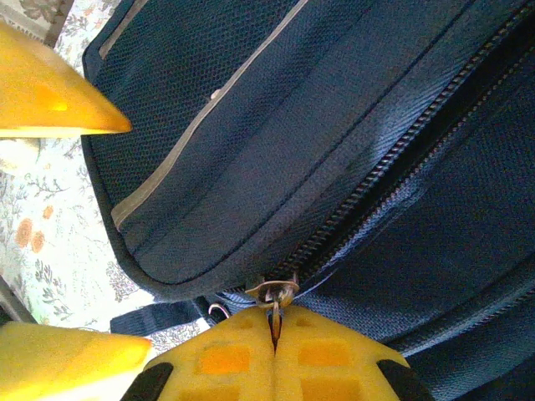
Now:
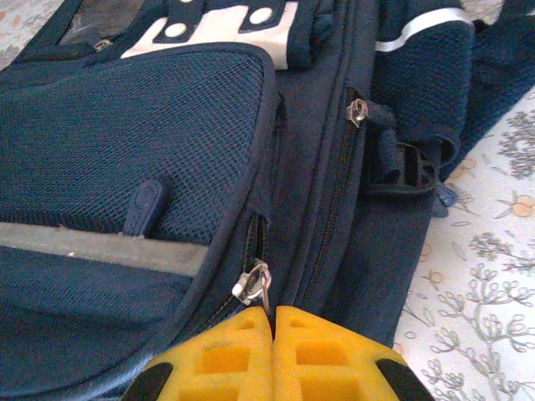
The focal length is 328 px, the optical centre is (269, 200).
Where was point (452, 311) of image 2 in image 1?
out of view
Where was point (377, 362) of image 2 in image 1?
on the gripper
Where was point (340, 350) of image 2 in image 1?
on the gripper
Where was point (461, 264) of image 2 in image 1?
out of view
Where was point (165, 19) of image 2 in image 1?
out of view
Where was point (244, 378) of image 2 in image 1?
on the gripper
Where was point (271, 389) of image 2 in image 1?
on the gripper
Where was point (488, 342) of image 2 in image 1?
out of view
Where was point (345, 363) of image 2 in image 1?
on the gripper
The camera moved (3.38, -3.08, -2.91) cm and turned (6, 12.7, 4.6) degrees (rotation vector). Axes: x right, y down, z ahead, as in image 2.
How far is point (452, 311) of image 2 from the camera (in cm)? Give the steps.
Match in image 1: out of view, so can't triangulate
Estimated depth ~ 20.7 cm
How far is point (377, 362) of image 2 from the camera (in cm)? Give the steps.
Match in image 1: it moves with the camera, so can't triangulate
Estimated depth ~ 6.2 cm
